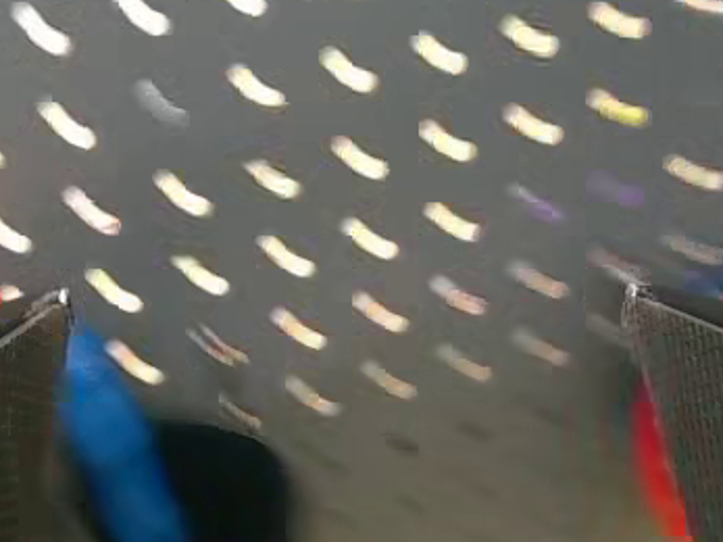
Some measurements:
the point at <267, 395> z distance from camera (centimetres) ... 22.6
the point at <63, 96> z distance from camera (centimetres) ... 18.4
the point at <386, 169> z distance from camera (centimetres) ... 20.6
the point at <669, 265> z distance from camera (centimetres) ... 23.4
